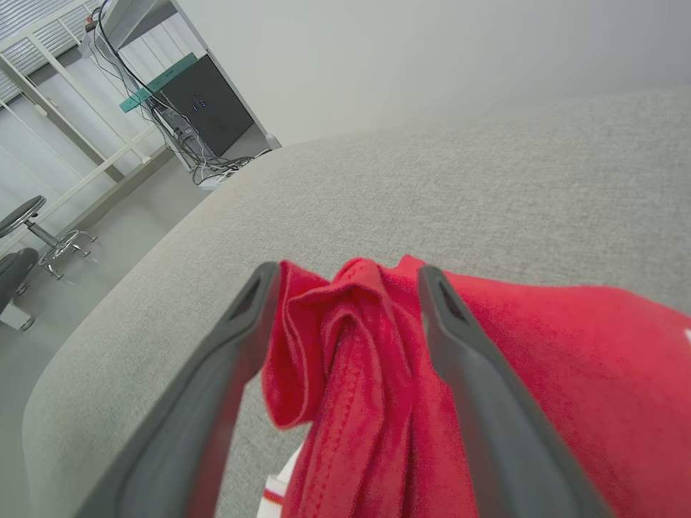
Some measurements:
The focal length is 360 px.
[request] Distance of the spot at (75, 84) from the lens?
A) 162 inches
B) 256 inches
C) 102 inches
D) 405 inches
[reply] C
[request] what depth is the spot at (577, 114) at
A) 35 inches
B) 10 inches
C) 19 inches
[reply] B
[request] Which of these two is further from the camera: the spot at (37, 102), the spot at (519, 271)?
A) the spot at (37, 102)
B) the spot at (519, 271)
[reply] A
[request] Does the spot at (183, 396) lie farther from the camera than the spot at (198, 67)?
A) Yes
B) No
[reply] B
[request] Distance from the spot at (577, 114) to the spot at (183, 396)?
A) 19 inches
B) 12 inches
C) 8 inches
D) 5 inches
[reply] B
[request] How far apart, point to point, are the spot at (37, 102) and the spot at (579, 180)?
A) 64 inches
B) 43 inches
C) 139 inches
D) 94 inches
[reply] C
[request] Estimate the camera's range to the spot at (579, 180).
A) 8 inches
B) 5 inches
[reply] A
